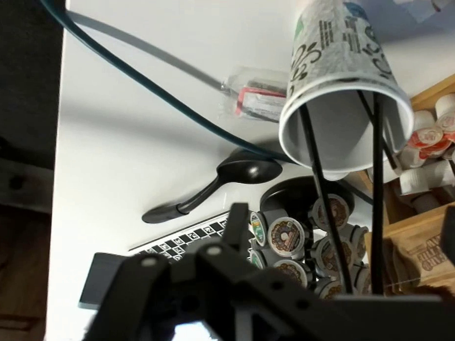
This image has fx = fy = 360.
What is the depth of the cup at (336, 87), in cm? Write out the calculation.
Physical size ≈ 8.0 cm
Endpoints: (289, 79), (409, 100)
Size in the image = sqrt((409 - 289)^2 + (100 - 79)^2) = 122 px
Depth = focal length * physical size / size in the image = 360 * 8.0 / 122 = 23.6 cm
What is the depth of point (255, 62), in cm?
34.4
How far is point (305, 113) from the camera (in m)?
0.258
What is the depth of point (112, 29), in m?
0.314
